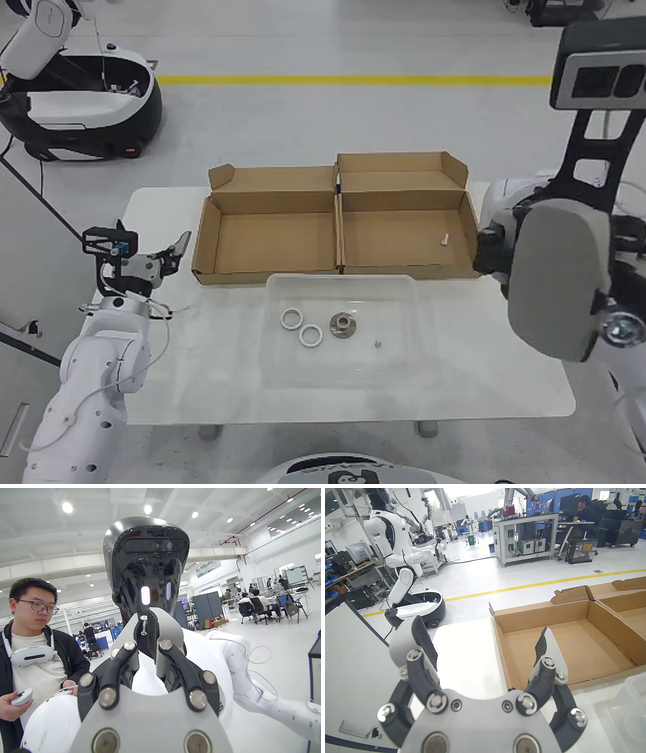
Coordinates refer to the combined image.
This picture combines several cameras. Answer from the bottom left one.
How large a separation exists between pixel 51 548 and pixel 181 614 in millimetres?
4570

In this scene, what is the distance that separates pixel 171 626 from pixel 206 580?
708.9 centimetres

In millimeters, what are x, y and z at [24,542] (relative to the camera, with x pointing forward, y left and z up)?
(2960, 3398, 1969)

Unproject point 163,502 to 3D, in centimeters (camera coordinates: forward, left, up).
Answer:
(325.3, -29.5, 324.7)

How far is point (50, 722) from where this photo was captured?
7.89 inches

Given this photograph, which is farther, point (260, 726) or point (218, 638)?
point (260, 726)

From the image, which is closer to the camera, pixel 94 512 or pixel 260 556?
pixel 94 512

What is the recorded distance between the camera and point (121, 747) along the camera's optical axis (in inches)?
1.69

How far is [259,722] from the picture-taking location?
101.0 cm

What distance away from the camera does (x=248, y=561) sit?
19.832 ft

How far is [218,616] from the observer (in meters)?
4.434

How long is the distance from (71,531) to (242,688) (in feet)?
15.152

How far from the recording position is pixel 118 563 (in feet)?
0.617

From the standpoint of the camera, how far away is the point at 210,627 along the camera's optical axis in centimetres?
429.6

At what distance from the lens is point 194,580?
250.08 inches

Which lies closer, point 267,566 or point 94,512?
point 94,512

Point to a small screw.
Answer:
(143, 628)

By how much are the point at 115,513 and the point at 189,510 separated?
2379 millimetres
